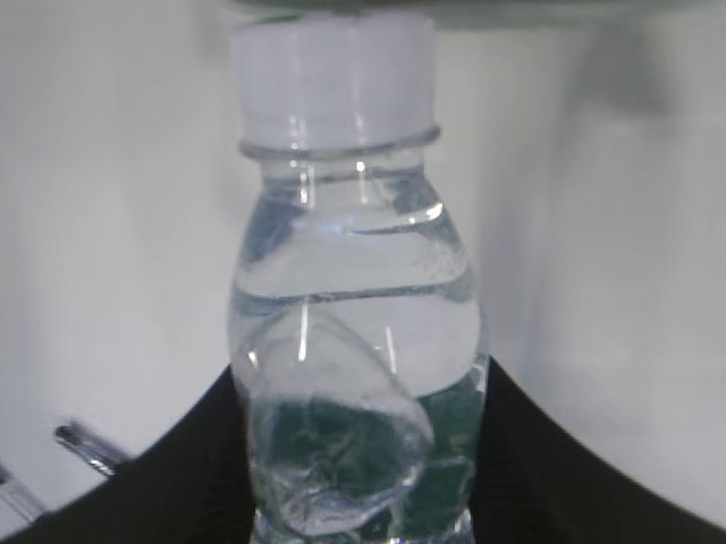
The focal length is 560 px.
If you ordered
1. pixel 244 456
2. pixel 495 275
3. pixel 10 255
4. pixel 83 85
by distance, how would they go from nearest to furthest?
pixel 244 456 → pixel 495 275 → pixel 83 85 → pixel 10 255

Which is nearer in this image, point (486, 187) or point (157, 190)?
point (486, 187)

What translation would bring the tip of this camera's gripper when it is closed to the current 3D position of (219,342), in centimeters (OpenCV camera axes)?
(-6.7, 1.8, 14.0)

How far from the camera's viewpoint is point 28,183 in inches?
10.55

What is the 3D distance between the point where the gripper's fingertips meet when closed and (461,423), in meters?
0.031

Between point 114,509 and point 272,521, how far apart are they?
0.038m

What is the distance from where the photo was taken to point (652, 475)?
217 millimetres

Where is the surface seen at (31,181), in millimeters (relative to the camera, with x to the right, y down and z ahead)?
(-159, -33, 267)

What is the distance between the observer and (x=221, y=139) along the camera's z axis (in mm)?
233

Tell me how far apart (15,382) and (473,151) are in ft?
0.898

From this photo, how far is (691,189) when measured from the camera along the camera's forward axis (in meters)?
0.189

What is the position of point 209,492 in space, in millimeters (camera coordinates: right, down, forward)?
(-20, 30, 71)

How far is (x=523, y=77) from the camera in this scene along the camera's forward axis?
7.60 inches

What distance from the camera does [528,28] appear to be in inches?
7.42

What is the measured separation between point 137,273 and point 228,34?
0.388ft

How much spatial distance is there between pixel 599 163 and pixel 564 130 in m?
0.017

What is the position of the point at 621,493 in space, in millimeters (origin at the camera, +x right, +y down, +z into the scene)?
(31, 30, 69)

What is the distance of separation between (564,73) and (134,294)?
0.689 feet

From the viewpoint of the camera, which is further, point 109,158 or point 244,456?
point 109,158

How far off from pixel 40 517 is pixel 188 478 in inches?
12.63

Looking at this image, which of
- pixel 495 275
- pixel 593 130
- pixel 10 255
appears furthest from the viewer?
pixel 10 255

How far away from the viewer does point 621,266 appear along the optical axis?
0.201 metres

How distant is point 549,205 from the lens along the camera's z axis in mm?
202

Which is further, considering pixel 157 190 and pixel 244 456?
pixel 157 190

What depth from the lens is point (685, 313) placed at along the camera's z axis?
0.654ft

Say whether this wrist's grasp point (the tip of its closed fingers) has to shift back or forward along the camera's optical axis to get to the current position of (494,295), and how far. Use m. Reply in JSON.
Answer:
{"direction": "forward", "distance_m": 0.096}

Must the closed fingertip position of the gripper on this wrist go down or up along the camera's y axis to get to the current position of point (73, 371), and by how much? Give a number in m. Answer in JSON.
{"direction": "down", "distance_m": 0.037}
